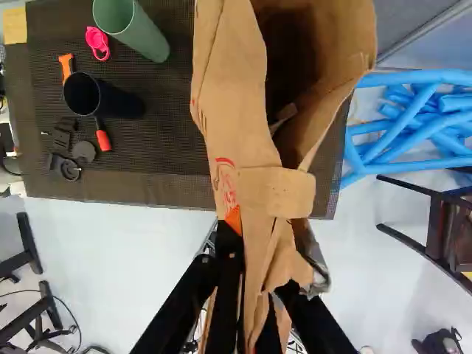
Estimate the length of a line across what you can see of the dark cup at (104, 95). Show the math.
True size ≈ 7.7 cm
Edge pixels: (96, 115), (110, 84)
Size in the image = √((110 - 96)² + (115 - 84)²) = 34 px
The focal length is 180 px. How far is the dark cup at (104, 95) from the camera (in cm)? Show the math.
Depth = focal length · true size / size in the image = 180 · 7.7 / 34 = 40.8 cm
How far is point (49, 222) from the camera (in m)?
1.425
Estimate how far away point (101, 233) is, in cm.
140.7
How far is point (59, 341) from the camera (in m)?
1.740
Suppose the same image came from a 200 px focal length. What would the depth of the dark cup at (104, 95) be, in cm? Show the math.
Depth = focal length · true size / size in the image = 200 · 7.7 / 34 = 45.3 cm
